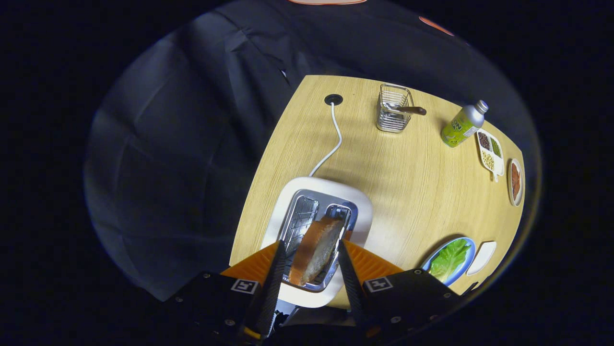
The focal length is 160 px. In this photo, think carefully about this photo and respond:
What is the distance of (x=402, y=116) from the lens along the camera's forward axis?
28.8 centimetres

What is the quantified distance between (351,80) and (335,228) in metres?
0.554

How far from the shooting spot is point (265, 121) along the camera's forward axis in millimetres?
803

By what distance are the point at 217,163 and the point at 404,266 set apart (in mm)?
789

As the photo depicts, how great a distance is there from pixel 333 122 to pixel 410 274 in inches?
16.87

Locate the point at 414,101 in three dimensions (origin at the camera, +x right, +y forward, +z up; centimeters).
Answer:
(32.8, 36.2, 28.4)

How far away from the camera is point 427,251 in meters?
0.263

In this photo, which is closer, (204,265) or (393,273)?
(393,273)

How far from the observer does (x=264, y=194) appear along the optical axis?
0.408 meters

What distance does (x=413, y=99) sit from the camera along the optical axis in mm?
365

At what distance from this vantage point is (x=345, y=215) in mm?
188

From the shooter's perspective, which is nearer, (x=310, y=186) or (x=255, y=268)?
(x=255, y=268)

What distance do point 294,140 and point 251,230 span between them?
1.031 feet

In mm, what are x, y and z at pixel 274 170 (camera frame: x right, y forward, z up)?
(-99, 417, 26)

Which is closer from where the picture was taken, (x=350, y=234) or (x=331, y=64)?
(x=350, y=234)

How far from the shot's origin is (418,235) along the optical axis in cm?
28.2

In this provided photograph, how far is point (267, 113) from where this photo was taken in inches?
31.09

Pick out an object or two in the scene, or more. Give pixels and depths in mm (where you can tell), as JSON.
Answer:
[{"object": "small dish", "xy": [515, 181]}, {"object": "wooden table", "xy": [407, 182], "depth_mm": 322}, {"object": "green bottle", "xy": [461, 126]}, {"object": "wire basket", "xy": [393, 115]}, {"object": "white toaster", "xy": [357, 204], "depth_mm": 186}, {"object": "blue-rimmed plate", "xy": [472, 245]}]
